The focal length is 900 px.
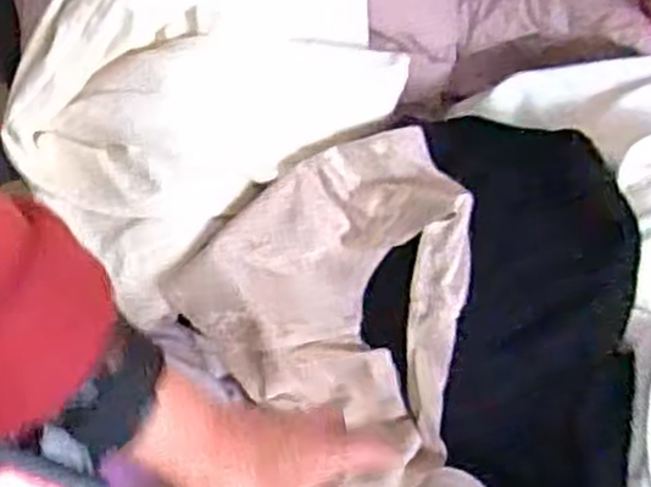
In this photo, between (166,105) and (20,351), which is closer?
(20,351)

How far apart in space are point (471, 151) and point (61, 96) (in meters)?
0.286

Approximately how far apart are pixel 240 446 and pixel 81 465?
0.244 ft

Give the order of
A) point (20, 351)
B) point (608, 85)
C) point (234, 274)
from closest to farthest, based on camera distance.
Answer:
1. point (20, 351)
2. point (234, 274)
3. point (608, 85)

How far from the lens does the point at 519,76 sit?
69.1 centimetres

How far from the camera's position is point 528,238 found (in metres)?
0.613

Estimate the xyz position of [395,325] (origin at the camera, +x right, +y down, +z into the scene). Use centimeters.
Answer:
(4.6, 5.5, 61.1)

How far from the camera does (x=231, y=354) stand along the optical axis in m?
0.612

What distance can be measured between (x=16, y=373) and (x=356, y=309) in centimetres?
32.4

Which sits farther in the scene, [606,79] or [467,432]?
[606,79]

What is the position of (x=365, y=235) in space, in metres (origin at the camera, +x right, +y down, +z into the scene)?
(0.026, -0.005, 0.617)

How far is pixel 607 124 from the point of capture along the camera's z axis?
2.131ft

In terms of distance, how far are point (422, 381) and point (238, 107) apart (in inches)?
8.77

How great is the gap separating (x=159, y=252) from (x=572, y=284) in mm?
270

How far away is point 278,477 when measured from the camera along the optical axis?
0.429 m

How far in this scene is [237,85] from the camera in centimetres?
62.5

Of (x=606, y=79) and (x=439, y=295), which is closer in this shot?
(x=439, y=295)

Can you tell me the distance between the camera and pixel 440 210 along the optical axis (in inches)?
22.86

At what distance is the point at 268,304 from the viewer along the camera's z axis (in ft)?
2.000

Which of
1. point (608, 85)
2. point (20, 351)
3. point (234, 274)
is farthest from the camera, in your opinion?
point (608, 85)

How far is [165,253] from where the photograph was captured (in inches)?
24.19

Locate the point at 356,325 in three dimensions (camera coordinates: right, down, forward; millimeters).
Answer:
(20, 56, 623)

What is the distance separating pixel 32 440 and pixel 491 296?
1.113 feet
